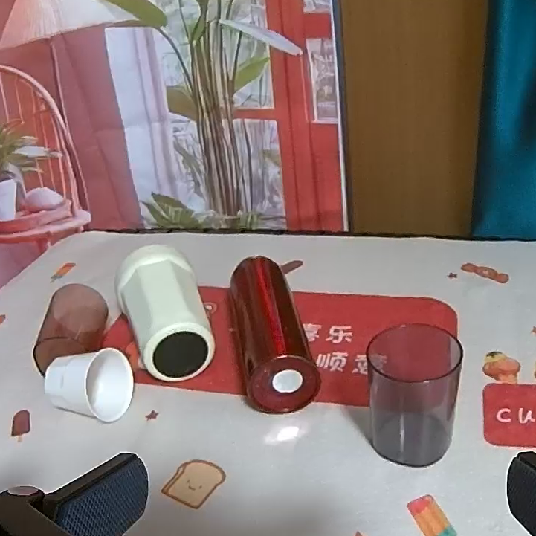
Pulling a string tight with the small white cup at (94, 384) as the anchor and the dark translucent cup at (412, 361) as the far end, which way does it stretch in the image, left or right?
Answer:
Right.
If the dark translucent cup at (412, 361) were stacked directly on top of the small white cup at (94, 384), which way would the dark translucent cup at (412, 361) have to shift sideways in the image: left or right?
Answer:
Left.
